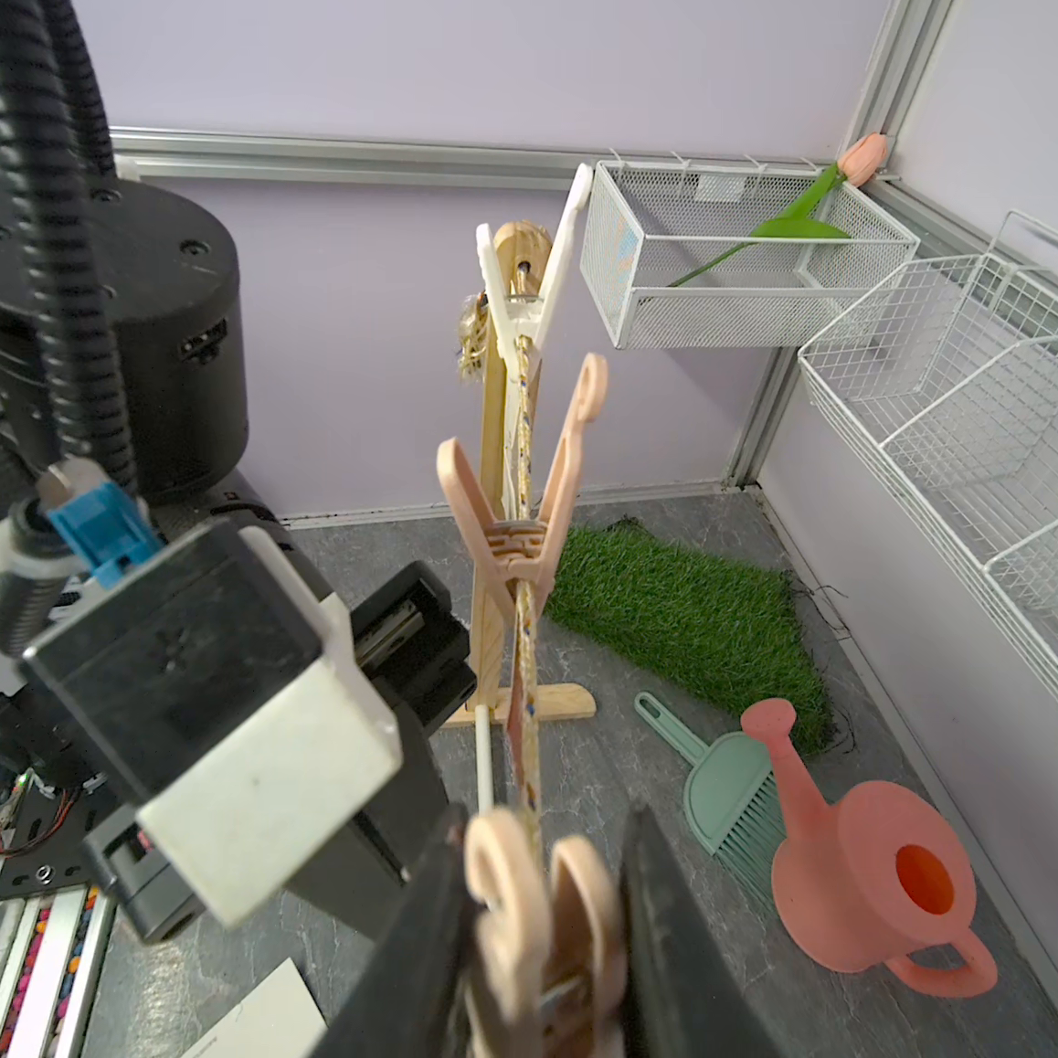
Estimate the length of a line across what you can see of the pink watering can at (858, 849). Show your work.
True size ≈ 13.3 cm
Edges: (773, 871), (950, 827)
Size in the image = sqrt((950 - 773)^2 + (871 - 827)^2) = 182 px
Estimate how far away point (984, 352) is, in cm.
53.0
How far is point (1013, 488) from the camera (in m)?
0.514
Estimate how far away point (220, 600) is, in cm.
8.7
